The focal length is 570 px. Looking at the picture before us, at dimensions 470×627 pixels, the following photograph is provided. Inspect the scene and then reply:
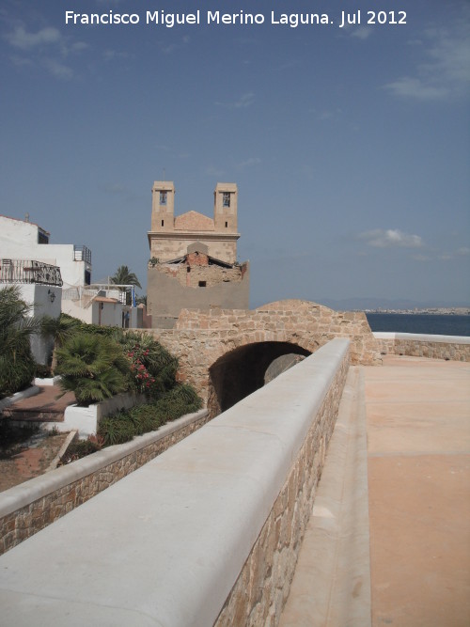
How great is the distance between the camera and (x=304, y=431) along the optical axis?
335 cm

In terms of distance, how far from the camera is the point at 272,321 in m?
16.4

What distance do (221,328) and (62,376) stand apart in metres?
5.01

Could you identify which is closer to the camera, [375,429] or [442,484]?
[442,484]

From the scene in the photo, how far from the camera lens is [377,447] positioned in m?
5.16

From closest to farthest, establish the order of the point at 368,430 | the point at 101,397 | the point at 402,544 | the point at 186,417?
the point at 402,544 → the point at 368,430 → the point at 101,397 → the point at 186,417

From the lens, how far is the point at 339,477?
15.1ft

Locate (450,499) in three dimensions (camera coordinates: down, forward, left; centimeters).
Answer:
(122, 377, -142)

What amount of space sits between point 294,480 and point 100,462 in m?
9.93

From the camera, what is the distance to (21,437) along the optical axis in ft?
42.3

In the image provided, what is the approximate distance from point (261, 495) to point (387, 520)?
174cm

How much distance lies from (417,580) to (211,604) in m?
1.67

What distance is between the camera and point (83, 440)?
512 inches

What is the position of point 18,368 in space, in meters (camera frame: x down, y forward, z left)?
(1.28, 13.25, 5.01)

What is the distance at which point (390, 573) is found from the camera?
2.80m

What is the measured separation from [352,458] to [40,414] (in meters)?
10.6

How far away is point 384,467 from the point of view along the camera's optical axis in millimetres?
4531

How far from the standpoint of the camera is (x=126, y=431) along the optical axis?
14.0m

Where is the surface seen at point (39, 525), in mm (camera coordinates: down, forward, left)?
(3628, 9789, 3347)

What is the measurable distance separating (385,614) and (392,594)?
18cm

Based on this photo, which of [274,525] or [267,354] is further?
[267,354]

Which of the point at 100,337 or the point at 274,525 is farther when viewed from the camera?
the point at 100,337

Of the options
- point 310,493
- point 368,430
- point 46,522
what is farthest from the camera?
point 46,522
